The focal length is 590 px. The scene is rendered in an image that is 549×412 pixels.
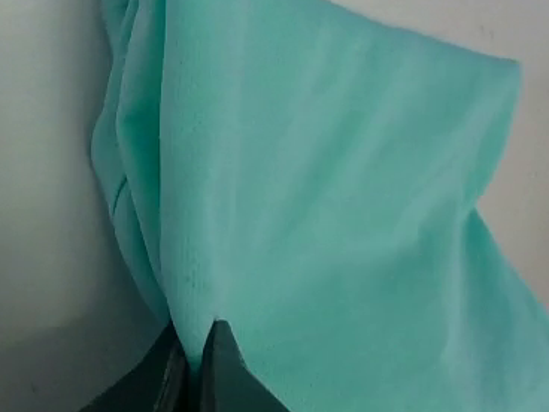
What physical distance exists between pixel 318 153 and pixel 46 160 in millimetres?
92

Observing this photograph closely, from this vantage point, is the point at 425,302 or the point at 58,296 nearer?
the point at 58,296

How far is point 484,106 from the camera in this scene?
26.8 cm

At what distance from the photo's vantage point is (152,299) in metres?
0.14

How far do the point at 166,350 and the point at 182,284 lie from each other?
0.02 metres

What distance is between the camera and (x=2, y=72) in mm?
123

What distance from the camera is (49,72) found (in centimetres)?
13.2

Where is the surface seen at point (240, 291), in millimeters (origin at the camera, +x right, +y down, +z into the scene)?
(-10, 25, 168)

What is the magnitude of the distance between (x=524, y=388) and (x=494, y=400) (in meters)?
0.02

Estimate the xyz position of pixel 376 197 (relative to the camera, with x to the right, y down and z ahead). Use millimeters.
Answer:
(37, -3, 223)

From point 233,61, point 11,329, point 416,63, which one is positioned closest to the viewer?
point 11,329

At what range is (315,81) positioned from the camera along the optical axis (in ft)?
0.62

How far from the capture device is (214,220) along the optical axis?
0.14 meters

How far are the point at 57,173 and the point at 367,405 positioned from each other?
5.34 inches

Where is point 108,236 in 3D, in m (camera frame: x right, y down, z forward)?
(-0.041, 0.008, 0.143)

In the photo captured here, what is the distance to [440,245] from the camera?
0.26m

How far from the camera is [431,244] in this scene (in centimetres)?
25.2

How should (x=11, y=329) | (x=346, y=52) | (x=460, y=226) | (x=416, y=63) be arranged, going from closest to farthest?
(x=11, y=329)
(x=346, y=52)
(x=416, y=63)
(x=460, y=226)

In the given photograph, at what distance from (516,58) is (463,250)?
19.2 centimetres

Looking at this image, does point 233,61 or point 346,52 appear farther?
point 346,52

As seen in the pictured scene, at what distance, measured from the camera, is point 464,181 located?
26.8 centimetres

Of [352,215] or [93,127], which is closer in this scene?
[93,127]

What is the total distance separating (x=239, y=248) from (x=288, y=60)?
5.8 centimetres
